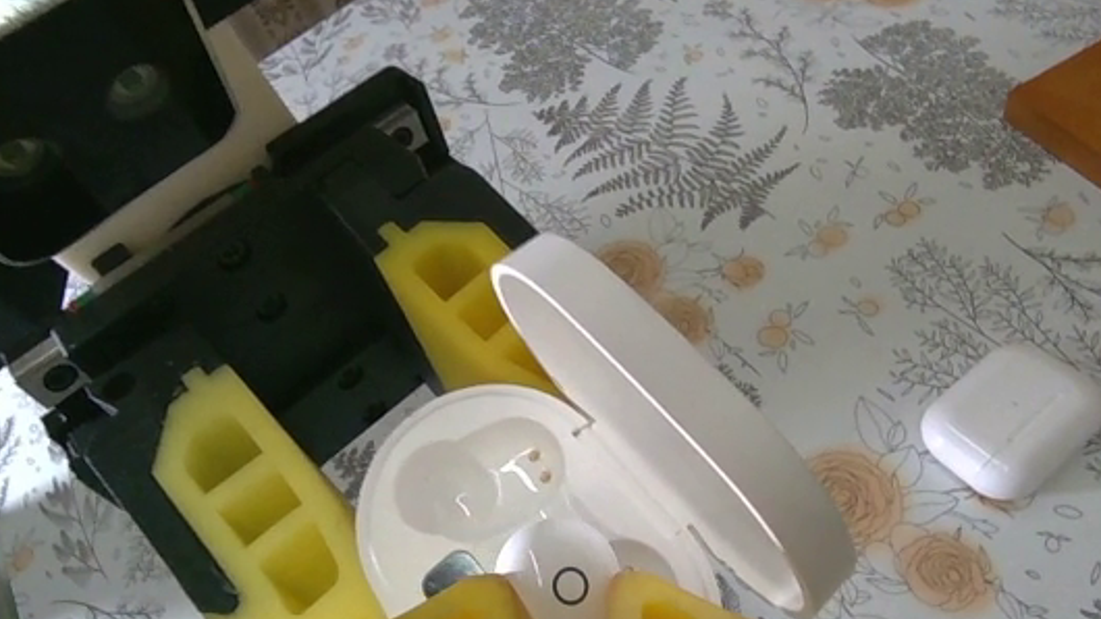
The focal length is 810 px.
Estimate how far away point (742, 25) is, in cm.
47.8
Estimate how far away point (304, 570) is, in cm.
12.3
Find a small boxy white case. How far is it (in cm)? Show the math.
Pixel: (1010, 418)
Endpoints: (955, 477), (1067, 366)
Apparent span = √((1067 - 955)² + (477 - 366)²) = 158 px
Physical span ≈ 5.8 cm
Distance = focal length · physical span / apparent span = 810 · 5.8 / 158 = 29.7 cm
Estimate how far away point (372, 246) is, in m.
0.145
